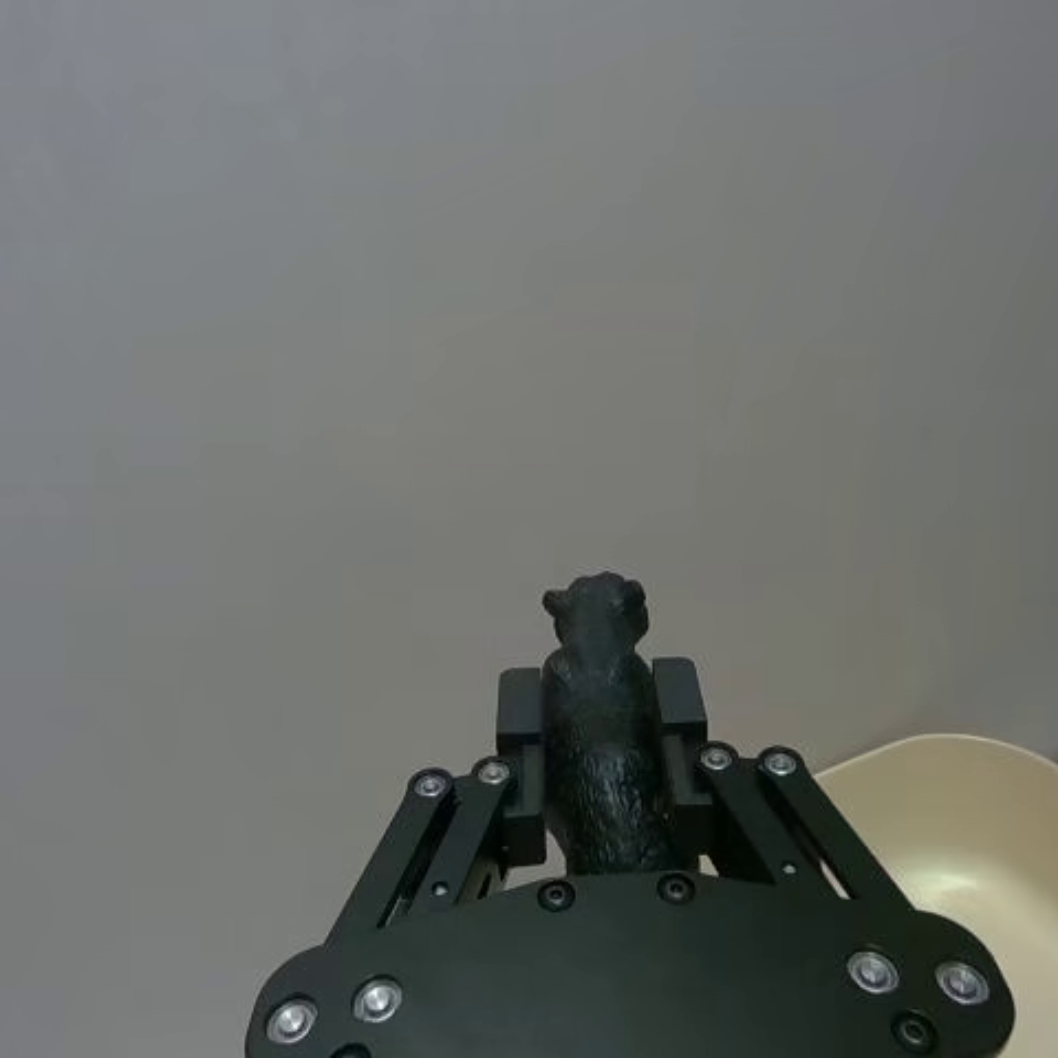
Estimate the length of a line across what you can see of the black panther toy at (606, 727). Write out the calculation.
Real size ≈ 2.3 cm
Opposite edges: (544, 739), (661, 717)
Size in pixels = √((661 - 544)² + (739 - 717)²) = 119 px
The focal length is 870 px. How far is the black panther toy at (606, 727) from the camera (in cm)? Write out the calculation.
Distance from the camera = focal length × real size / size in pixels = 870 × 2.3 / 119 = 16.8 cm
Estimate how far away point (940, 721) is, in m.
0.41
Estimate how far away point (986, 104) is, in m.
0.28
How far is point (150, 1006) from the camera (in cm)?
26.9
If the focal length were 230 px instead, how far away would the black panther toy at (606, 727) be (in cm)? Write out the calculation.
Distance from the camera = focal length × real size / size in pixels = 230 × 2.3 / 119 = 4.4 cm
